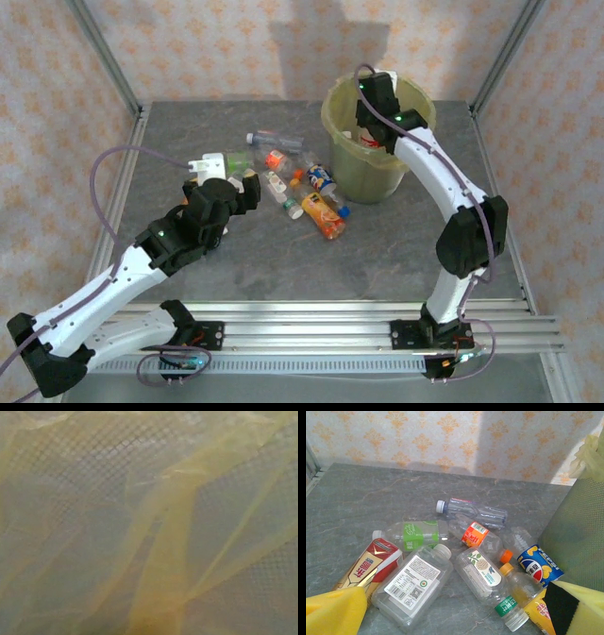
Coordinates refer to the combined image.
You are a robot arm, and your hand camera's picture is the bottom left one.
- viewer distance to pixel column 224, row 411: 13.4 cm
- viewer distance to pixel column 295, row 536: 16.4 cm
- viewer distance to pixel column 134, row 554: 21.1 cm
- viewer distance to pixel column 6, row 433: 13.0 cm
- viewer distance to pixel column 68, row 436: 14.0 cm
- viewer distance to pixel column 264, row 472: 14.8 cm
